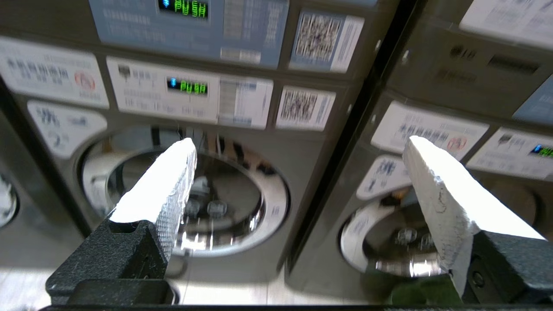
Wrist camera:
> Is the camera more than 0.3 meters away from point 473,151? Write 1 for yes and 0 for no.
1
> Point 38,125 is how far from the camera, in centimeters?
about 57.1 centimeters
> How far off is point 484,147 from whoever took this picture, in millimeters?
about 568 millimeters
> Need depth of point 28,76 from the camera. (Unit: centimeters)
about 48.9 centimeters
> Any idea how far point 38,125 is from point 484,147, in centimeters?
about 90.7 centimeters
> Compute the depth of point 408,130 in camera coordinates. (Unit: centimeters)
about 55.5 centimeters
